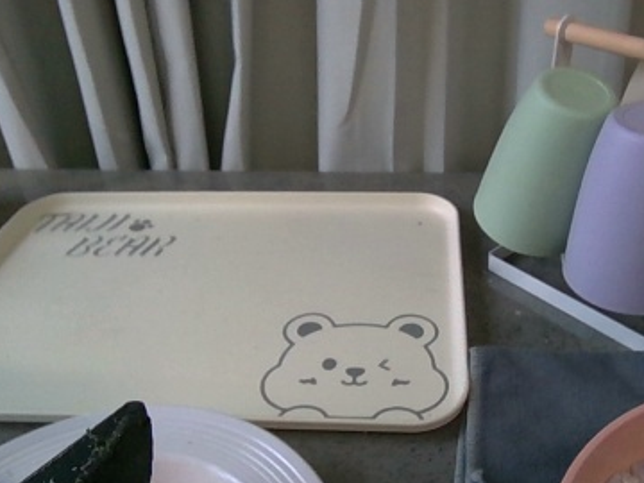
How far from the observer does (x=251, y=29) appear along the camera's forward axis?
63.3cm

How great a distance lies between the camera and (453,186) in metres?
0.659

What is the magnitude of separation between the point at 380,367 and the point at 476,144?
30.8cm

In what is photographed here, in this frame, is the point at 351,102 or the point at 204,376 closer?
the point at 204,376

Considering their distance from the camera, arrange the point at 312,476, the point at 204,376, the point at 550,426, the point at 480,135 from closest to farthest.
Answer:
the point at 312,476
the point at 550,426
the point at 204,376
the point at 480,135

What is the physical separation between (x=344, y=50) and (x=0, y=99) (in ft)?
1.097

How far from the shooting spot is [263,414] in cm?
42.6

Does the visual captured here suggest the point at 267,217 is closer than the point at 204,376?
No

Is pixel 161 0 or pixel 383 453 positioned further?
pixel 161 0

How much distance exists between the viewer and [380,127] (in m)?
0.663

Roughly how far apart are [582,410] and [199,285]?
0.962ft

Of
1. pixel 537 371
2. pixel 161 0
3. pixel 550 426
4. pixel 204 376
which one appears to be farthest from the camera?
pixel 161 0

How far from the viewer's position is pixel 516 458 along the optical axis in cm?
36.3

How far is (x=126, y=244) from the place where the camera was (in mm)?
604

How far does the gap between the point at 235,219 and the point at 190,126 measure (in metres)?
0.121

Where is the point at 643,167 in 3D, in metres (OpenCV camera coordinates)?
(0.166, -0.039, 0.355)

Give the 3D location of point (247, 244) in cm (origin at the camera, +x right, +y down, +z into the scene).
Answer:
(-6.0, 0.2, 59.1)

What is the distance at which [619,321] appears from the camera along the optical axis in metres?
0.451

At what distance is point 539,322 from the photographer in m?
0.478

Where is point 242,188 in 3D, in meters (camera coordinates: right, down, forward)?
(-0.073, -0.049, 0.680)

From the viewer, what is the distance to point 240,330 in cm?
49.7

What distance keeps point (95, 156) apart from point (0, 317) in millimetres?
258

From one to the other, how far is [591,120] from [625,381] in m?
0.152
